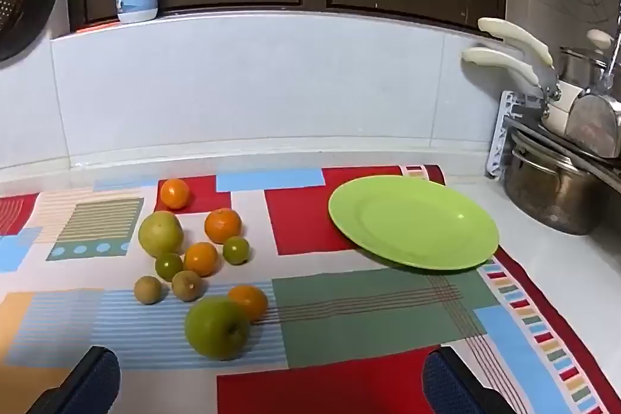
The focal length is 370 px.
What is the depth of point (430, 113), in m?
0.541
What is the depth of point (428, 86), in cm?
51.4
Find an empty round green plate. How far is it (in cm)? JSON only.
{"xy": [413, 222], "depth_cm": 44.3}
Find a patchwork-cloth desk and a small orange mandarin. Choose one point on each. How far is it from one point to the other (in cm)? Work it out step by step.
Patchwork-cloth desk: pixel (326, 402), depth ≈ 24.6 cm
Small orange mandarin: pixel (248, 301), depth ≈ 30.1 cm
Offset across the image ≈ 8.8 cm
Depth offset = 30.1 − 24.6 = 5.5 cm
Straight-line distance = √(offset across the image² + depth offset²) = √(8.8² + 5.5²) = 10.4 cm
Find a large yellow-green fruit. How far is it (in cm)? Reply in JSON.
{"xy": [160, 233], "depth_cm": 36.8}
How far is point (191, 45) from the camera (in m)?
0.446
